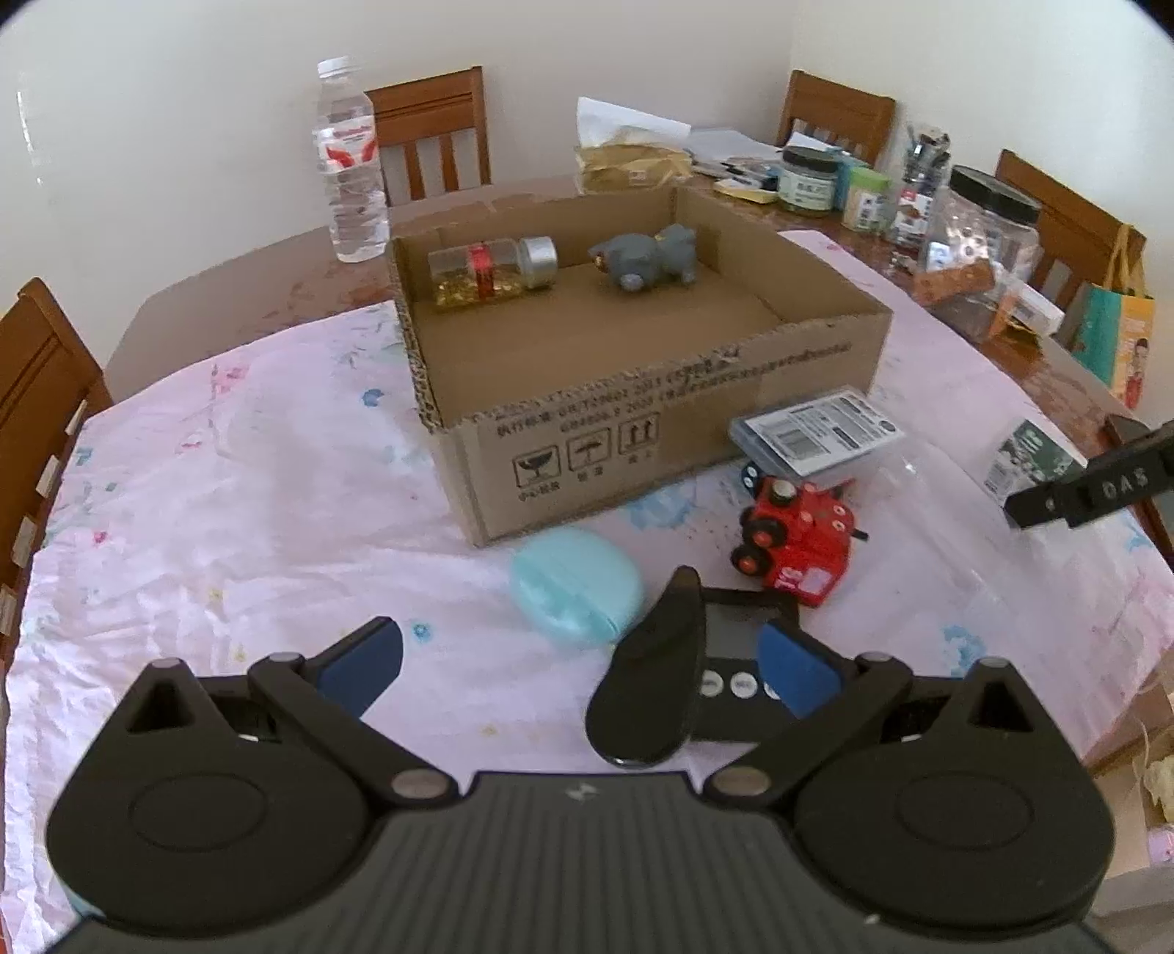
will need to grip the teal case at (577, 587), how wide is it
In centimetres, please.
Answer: 5.7 centimetres
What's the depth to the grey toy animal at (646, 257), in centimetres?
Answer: 35.5 centimetres
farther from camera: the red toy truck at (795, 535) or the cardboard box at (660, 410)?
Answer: the cardboard box
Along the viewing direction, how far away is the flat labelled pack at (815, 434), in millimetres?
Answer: 246 millimetres
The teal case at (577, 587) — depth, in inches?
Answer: 8.6 inches
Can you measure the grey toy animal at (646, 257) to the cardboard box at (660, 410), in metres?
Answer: 0.176 metres
